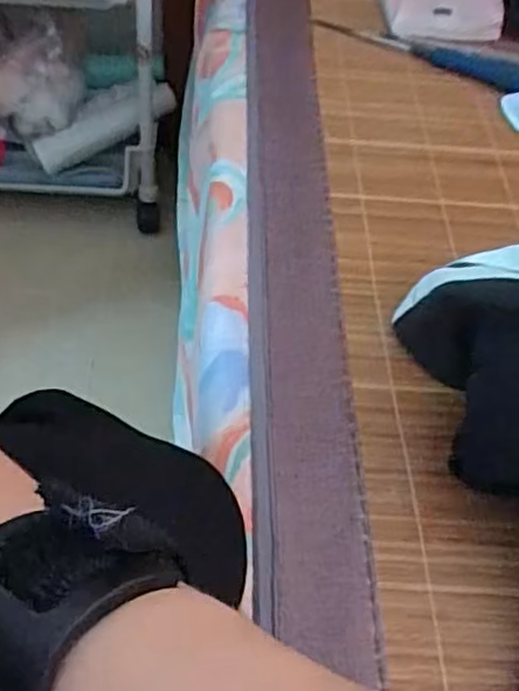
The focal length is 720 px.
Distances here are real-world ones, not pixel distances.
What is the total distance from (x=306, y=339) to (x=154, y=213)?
1.745 ft

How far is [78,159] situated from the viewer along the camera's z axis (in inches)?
33.50

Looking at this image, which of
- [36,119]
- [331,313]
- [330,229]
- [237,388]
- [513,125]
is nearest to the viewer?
[237,388]

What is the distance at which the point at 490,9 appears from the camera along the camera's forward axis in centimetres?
60.6

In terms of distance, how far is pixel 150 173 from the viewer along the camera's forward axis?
2.867ft

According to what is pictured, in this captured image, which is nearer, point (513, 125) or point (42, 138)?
point (513, 125)

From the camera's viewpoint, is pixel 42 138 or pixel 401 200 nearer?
pixel 401 200

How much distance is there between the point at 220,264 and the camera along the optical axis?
44.6cm

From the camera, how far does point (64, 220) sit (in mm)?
886

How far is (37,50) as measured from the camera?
0.789 m

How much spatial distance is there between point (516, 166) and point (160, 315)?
19.35 inches

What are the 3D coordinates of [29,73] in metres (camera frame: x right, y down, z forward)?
(-0.256, -0.304, 0.779)

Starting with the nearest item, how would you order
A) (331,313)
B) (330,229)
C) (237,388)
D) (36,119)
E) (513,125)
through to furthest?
(237,388)
(331,313)
(330,229)
(513,125)
(36,119)

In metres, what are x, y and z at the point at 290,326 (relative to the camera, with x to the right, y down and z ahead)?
(0.018, -0.011, 0.415)

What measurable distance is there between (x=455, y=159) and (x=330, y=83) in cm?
12.4

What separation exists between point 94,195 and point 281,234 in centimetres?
48.2

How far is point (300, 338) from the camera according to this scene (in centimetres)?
41.1

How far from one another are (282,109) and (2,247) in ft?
1.615

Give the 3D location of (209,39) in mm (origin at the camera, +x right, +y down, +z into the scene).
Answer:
(-42, -261, 604)

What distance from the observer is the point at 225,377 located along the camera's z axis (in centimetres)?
40.0

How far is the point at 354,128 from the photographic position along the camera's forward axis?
21.55 inches

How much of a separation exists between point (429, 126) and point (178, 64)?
15.77 inches

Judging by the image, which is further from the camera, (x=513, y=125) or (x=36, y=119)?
(x=36, y=119)
